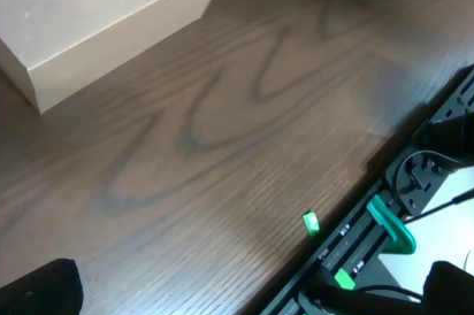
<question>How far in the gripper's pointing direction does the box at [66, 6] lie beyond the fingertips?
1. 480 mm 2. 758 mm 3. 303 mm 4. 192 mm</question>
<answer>4</answer>
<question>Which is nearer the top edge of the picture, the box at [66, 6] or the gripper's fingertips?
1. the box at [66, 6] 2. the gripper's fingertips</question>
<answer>1</answer>
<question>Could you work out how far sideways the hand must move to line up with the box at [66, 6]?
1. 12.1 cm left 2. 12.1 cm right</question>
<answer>1</answer>
